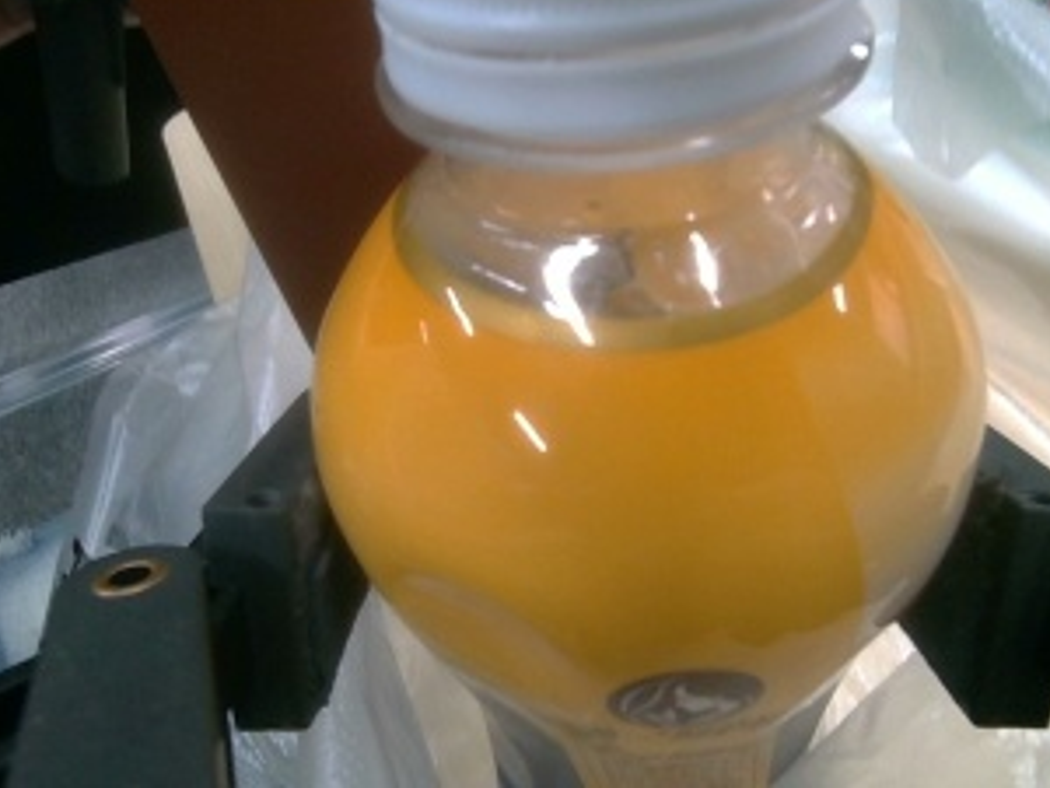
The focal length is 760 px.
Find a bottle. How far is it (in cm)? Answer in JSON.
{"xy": [652, 365], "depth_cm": 5.8}
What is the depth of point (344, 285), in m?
0.07
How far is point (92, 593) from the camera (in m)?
0.06
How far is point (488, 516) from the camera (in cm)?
6.0
